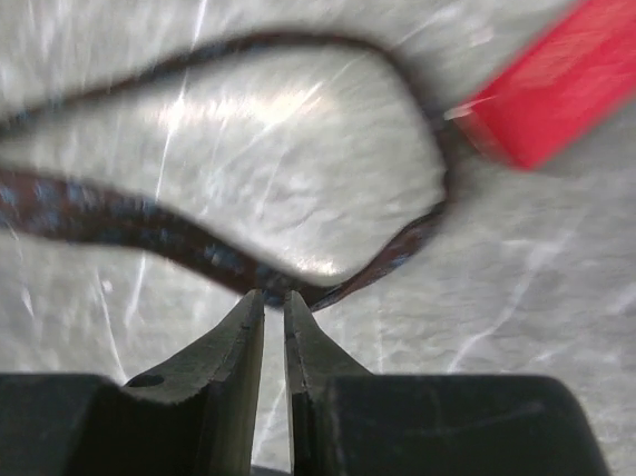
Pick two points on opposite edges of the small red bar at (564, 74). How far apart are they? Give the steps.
True size ~ 3.9 cm
Endpoints: (536, 42), (602, 118)
Size in the image = sqrt((602 - 536)**2 + (118 - 42)**2) = 101 px
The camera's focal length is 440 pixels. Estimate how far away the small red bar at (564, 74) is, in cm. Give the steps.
Distance from the camera = focal length * true size / size in the image = 440 * 3.9 / 101 = 17.0 cm
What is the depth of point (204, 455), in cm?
6.2
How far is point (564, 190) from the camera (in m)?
0.220
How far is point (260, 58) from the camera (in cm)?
25.3
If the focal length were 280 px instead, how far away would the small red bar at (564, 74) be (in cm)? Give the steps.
Distance from the camera = focal length * true size / size in the image = 280 * 3.9 / 101 = 10.8 cm
